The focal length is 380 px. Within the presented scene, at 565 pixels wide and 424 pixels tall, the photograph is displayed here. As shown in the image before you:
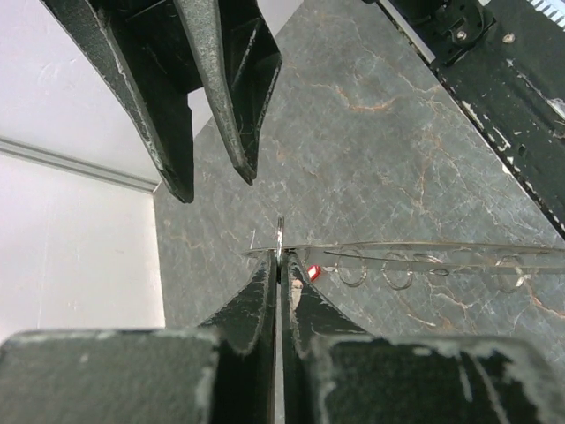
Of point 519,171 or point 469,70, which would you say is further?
point 469,70

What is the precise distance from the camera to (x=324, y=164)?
582 mm

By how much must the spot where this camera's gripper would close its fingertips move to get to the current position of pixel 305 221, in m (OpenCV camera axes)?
(0.037, -0.005, 0.434)

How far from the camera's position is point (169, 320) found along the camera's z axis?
81.5 centimetres

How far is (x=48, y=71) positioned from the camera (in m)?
0.748

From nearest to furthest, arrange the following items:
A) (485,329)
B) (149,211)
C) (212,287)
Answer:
(485,329)
(212,287)
(149,211)

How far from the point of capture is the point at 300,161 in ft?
2.042

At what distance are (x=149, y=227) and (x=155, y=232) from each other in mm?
29

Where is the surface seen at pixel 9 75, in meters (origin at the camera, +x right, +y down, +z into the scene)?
(-0.529, -0.264, 0.735)

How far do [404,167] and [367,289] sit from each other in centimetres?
16.0

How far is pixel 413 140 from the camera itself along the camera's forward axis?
47.6 centimetres

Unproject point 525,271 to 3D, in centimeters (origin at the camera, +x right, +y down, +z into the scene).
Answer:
(23.0, 5.6, 35.6)

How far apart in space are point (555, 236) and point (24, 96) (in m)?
0.927

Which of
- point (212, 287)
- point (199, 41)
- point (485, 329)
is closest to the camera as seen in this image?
point (199, 41)

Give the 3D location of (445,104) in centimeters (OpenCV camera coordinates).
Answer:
(19.6, -12.9, 45.7)

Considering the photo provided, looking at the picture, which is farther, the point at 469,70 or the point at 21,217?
the point at 21,217

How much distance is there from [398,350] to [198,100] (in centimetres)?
92.3

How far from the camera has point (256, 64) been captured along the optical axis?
0.195 m

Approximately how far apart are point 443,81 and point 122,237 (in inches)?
30.44

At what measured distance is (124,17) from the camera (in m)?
0.175

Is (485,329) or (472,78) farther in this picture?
(472,78)

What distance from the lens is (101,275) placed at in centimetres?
83.1

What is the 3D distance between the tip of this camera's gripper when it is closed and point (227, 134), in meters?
0.056

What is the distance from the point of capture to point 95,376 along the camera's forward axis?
0.032m

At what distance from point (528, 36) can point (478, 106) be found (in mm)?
82

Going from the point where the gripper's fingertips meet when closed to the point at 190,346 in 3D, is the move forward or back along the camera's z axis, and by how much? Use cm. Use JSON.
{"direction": "back", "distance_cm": 11.6}

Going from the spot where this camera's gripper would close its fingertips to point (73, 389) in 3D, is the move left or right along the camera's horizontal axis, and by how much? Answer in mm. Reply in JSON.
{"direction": "left", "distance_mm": 16}
